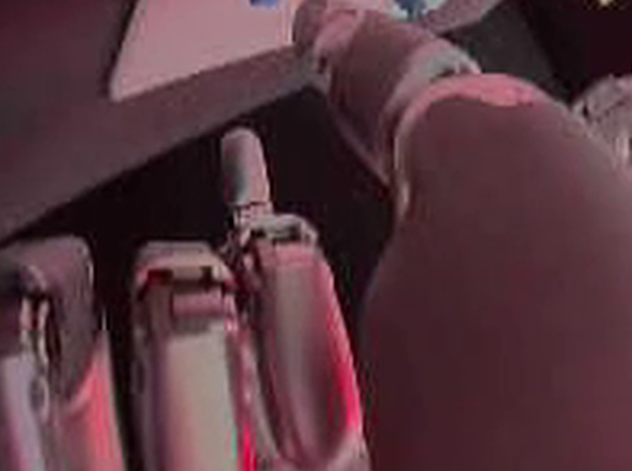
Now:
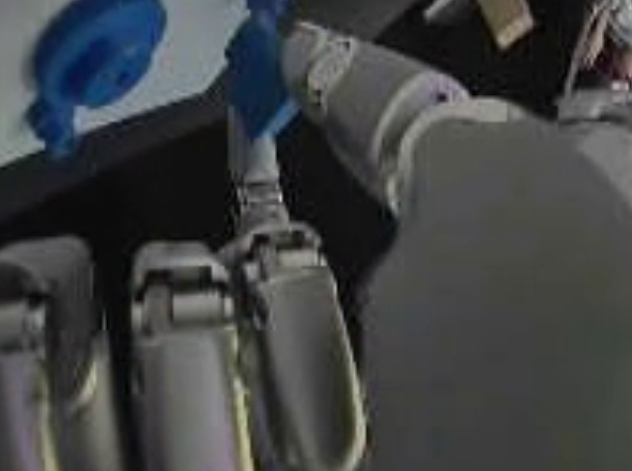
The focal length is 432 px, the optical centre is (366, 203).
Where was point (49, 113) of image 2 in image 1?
out of view
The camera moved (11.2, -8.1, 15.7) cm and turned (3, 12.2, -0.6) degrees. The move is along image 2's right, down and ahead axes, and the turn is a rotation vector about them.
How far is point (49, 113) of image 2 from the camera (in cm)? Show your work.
In image 1: out of view, so can't triangulate
Estimated depth ≈ 16.2 cm
